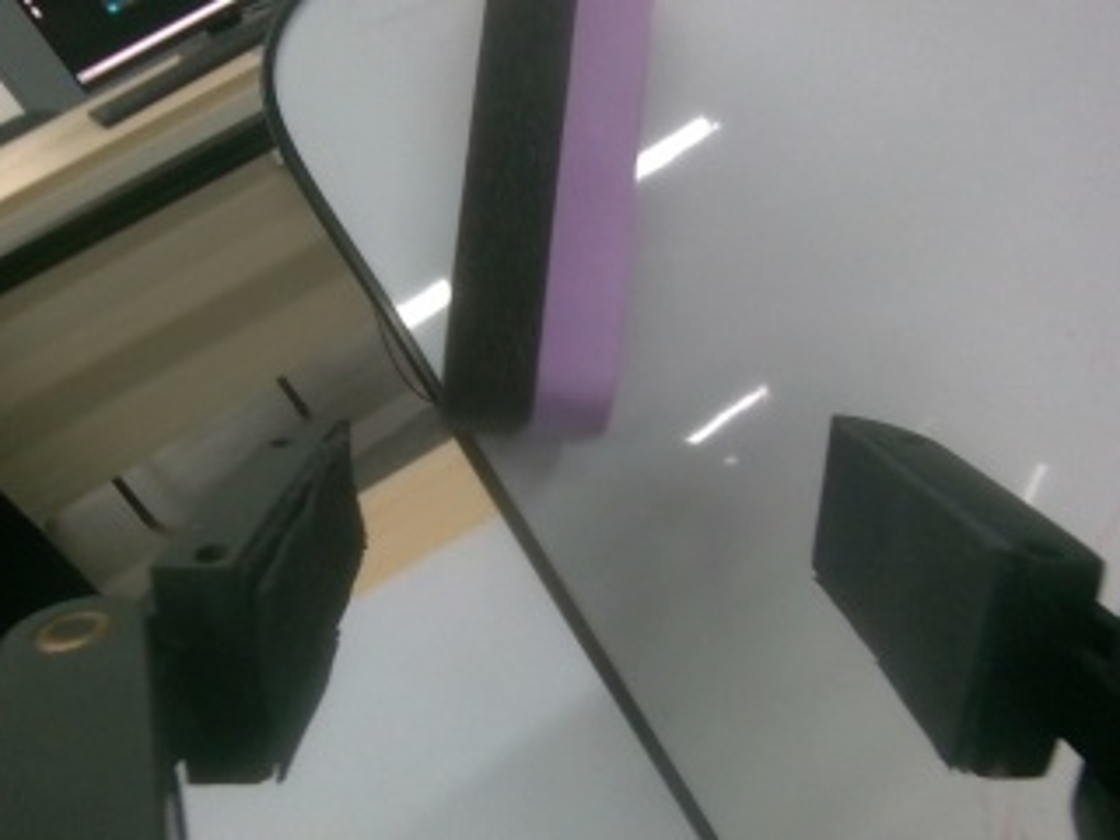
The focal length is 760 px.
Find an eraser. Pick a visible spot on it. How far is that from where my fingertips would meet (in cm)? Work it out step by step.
Where the fingertips would meet: pixel (579, 470), depth ≈ 11.4 cm
Eraser: pixel (544, 211), depth ≈ 13.4 cm
Forward = object depth - fingertip depth = 13.4 - 11.4 = 2.0 cm
Right of the fingertips ≈ -0.4 cm
Down from the fingertips ≈ -4.4 cm
Total distance = sqrt(forward^2 + right^2 + down^2) = sqrt(2.0^2 + (-0.4)^2 + (-4.4)^2) = 4.8 cm
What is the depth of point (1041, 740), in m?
0.072
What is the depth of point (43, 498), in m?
1.362
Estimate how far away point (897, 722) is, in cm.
17.5
